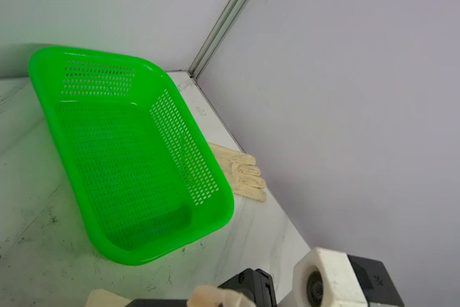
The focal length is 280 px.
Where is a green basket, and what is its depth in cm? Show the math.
Location: (147, 179)
Edges: (100, 52), (173, 250)
Span in pixels = √((173 - 100)² + (250 - 52)²) = 211 px
Real span ≈ 37.5 cm
Distance = focal length · real span / span in pixels = 280 · 37.5 / 211 = 49.8 cm
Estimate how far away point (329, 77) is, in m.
0.68
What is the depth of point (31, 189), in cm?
42.3
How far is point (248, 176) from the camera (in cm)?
73.8
